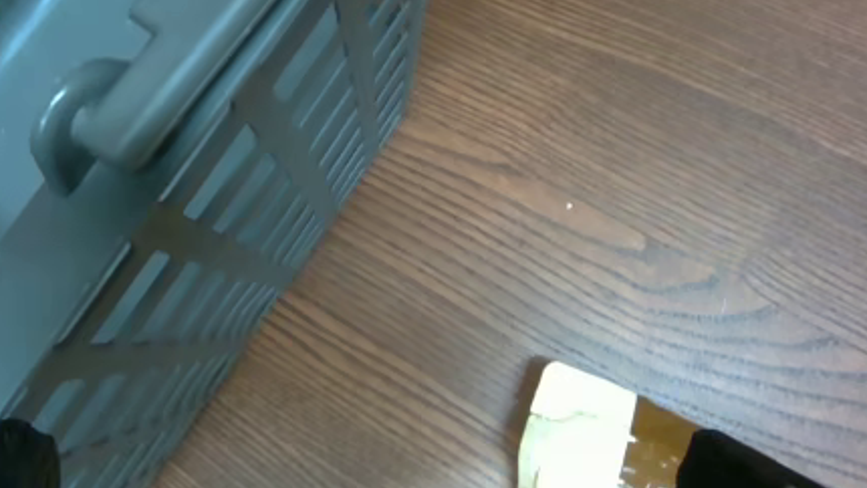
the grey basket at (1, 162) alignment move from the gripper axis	20.9 cm to the left, then 6.2 cm down
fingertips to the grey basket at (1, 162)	36.1 cm
